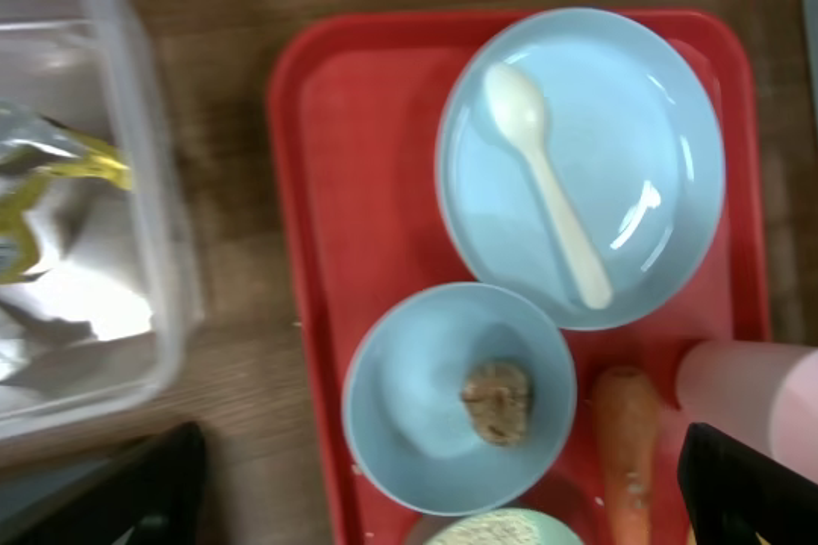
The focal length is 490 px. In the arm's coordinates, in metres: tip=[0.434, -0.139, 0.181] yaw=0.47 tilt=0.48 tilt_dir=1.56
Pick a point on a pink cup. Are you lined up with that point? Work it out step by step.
Pink cup: at (788, 395)
Where the gripper would land: (367, 324)
Offset right in the picture ≈ 0.204 m
Offset up in the picture ≈ -0.029 m
Picture right, in the arm's axes = (cos(yaw), sin(yaw)) = (cos(0.47), sin(0.47)) = (0.892, 0.453)
Picture up, in the arm's axes = (-sin(yaw), cos(yaw)) = (-0.453, 0.892)
Move = offset right × picture right + offset up × picture up = 0.204 × (0.892, 0.453) + (-0.029) × (-0.453, 0.892) = (0.195, 0.067) m
New position = tip + move = (0.434, -0.139) + (0.195, 0.067) = (0.629, -0.072) m
Length of the move = √(0.195² + 0.067²) = 0.206 m
Lined up (within 0.02 m)? 0.206 ≥ 0.02, so no
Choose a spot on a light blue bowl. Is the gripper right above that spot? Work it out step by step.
Light blue bowl: at (462, 324)
Where the gripper would land: (367, 324)
Offset right in the picture ≈ 0.055 m
Offset up in the picture ≈ -0.001 m
Picture right, in the arm's axes = (cos(yaw), sin(yaw)) = (cos(0.47), sin(0.47)) = (0.892, 0.453)
Picture up, in the arm's axes = (-sin(yaw), cos(yaw)) = (-0.453, 0.892)
Move = offset right × picture right + offset up × picture up = 0.055 × (0.892, 0.453) + (-0.001) × (-0.453, 0.892) = (0.050, 0.024) m
New position = tip + move = (0.434, -0.139) + (0.050, 0.024) = (0.484, -0.115) m
Length of the move = √(0.050² + 0.024²) = 0.055 m
Lined up (within 0.02 m)? 0.055 ≥ 0.02, so no
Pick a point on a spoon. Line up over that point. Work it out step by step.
Spoon: at (515, 100)
Where the gripper would land: (367, 324)
Offset right in the picture ≈ 0.080 m
Offset up in the picture ≈ 0.127 m
Picture right, in the arm's axes = (cos(yaw), sin(yaw)) = (cos(0.47), sin(0.47)) = (0.892, 0.453)
Picture up, in the arm's axes = (-sin(yaw), cos(yaw)) = (-0.453, 0.892)
Move = offset right × picture right + offset up × picture up = 0.080 × (0.892, 0.453) + 0.127 × (-0.453, 0.892) = (0.014, 0.150) m
New position = tip + move = (0.434, -0.139) + (0.014, 0.150) = (0.448, 0.011) m
Length of the move = √(0.014² + 0.150²) = 0.151 m
Lined up before the move (within 0.02 m)? 0.151 ≥ 0.02, so no
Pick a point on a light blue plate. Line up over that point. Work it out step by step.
Light blue plate: at (633, 127)
Where the gripper would land: (367, 324)
Offset right in the picture ≈ 0.162 m
Offset up in the picture ≈ 0.120 m
Picture right, in the arm's axes = (cos(yaw), sin(yaw)) = (cos(0.47), sin(0.47)) = (0.892, 0.453)
Picture up, in the arm's axes = (-sin(yaw), cos(yaw)) = (-0.453, 0.892)
Move = offset right × picture right + offset up × picture up = 0.162 × (0.892, 0.453) + 0.120 × (-0.453, 0.892) = (0.090, 0.180) m
New position = tip + move = (0.434, -0.139) + (0.090, 0.180) = (0.524, 0.041) m
Length of the move = √(0.090² + 0.180²) = 0.201 m
Lined up before the move (within 0.02 m)? 0.201 ≥ 0.02, so no
